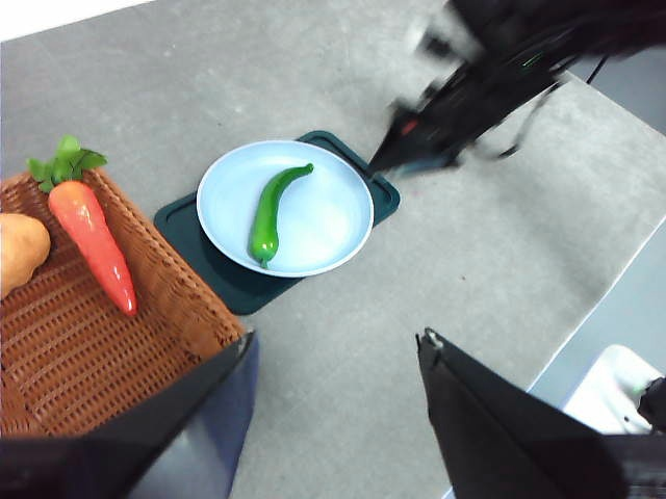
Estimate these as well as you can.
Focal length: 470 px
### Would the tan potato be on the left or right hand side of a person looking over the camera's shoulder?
left

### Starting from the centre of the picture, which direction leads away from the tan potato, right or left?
right

